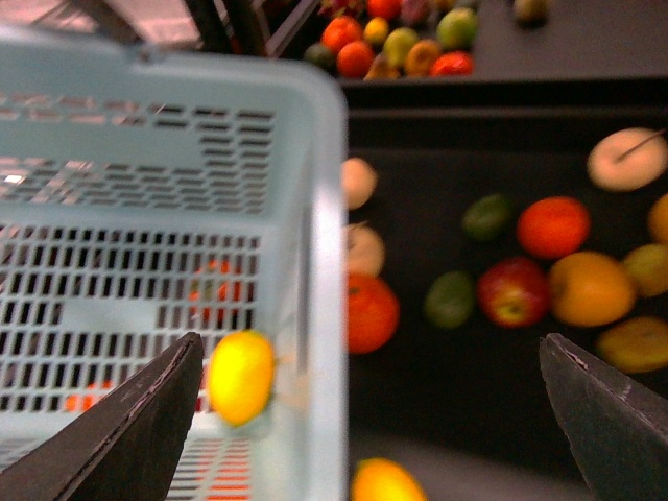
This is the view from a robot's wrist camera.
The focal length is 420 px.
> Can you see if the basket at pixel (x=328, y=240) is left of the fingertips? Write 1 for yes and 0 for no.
1
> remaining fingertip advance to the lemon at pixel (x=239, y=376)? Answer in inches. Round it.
Roughly 6 in ahead of the tips.
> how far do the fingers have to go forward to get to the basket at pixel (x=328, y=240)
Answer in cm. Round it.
Looks like 11 cm.
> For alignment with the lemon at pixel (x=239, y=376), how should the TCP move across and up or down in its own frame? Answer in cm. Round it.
You'd move 8 cm left and 17 cm down.
